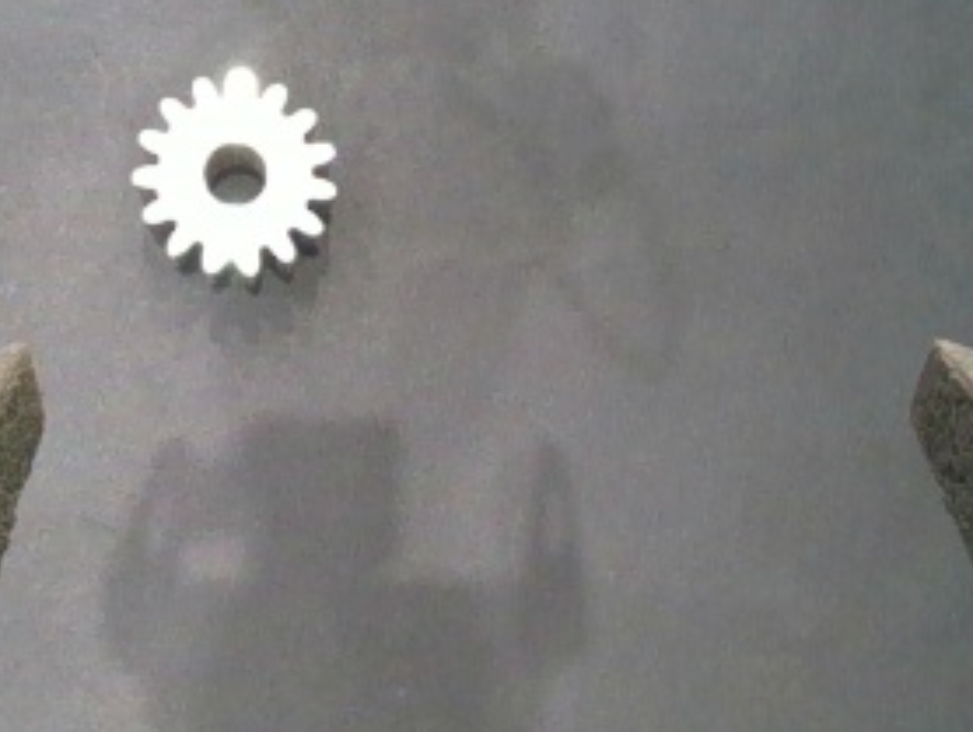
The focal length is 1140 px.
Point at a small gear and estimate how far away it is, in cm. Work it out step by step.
Position in the image: (229, 145)
Opposite edges: (162, 113), (301, 237)
Apparent span = √((301 − 162)² + (237 − 113)²) = 186 px
Actual span ≈ 4.6 cm
Depth = focal length × actual span ÷ apparent span = 1140 × 4.6 ÷ 186 = 28.2 cm
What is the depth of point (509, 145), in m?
0.32
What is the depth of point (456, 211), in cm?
31.7
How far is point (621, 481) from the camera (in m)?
0.32
